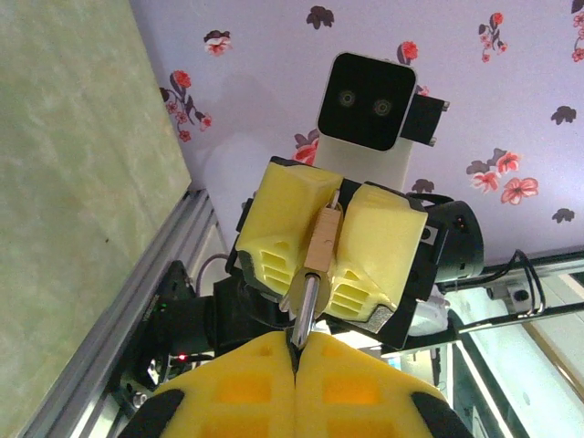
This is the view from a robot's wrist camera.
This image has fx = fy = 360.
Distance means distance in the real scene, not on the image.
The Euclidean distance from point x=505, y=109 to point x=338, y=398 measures 700 millimetres.
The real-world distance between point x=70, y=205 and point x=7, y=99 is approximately 91 millimetres.
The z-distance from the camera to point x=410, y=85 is 169 millimetres.
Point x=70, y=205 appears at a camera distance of 308 millimetres.
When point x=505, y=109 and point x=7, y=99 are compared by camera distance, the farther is point x=505, y=109.
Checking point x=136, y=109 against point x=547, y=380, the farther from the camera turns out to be point x=547, y=380.
